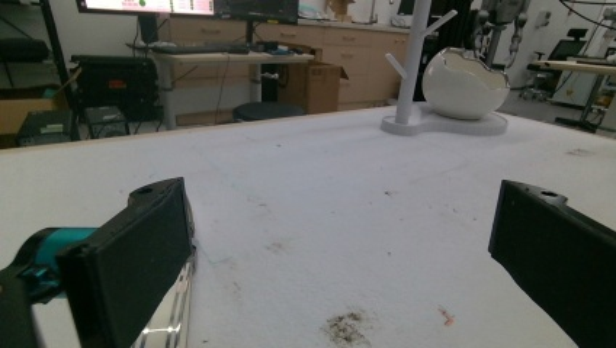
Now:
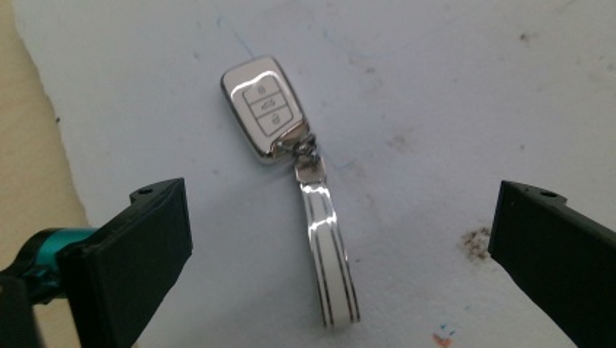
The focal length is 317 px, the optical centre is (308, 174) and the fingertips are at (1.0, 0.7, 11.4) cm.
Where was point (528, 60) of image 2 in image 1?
[391, 204]
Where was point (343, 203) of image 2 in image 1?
[207, 289]
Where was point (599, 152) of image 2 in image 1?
[456, 259]
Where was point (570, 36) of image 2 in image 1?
[421, 194]
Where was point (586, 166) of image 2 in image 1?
[446, 267]
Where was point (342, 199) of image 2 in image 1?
[208, 285]
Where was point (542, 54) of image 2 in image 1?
[402, 201]
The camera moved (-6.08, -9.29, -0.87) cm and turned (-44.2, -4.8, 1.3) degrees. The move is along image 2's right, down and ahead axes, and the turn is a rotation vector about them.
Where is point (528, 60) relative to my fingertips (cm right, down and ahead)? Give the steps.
Match in image 1: (391, 204)
Lens distortion: small
Corrected for the turn = (391, 204) rotated by (44.2, 4.8, -1.3) degrees = (447, -88)
Disparity in y = -88 - 60 = -148 px
Pixels from centre = -88 - 174 = -262 px
Depth = (focal length × move down - pixels from centre × move ahead) / disparity = (317 × (-9.29) - (-262) × (-0.87)) / (-148) = (-2944.93 - 227.94) / (-148) = -3172.87 / (-148) = 21.4 cm
Right of the camera ≈ 15.1 cm
Down from the camera ≈ -7.8 cm
From the fingertips = (right, down, depth) - fingertips = (15.1, -7.8, 21.4) - (1.0, 0.7, 11.4) = (14.1, -8.5, 10.0) cm
Between the fingers? no
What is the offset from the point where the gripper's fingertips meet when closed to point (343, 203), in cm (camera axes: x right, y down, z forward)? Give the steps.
Match in image 1: (207, 289)
Lens distortion: small
Corrected for the turn = (207, 289) rotated by (44.2, 4.8, -1.3) degrees = (234, 33)
Disparity in y = 33 - 203 = -170 px
Pixels from centre = 33 - 174 = -141 px
Depth = (focal length × move down - pixels from centre × move ahead) / disparity = (317 × (-9.29) - (-141) × (-0.87)) / (-170) = (-2944.93 - 122.67) / (-170) = -3067.6 / (-170) = 18.0 cm
Right of the camera = (x - centre x) × depth / focal length = (343 - 308) × 18.0 / 317 = 2.0 cm
Down from the camera = (y - centre y) × depth / focal length = (203 - 174) × 18.0 / 317 = 1.6 cm
From the fingertips = (right, down, depth) - fingertips = (2.0, 1.6, 18.0) - (1.0, 0.7, 11.4) = (1.0, 0.9, 6.6) cm
Between the fingers? no
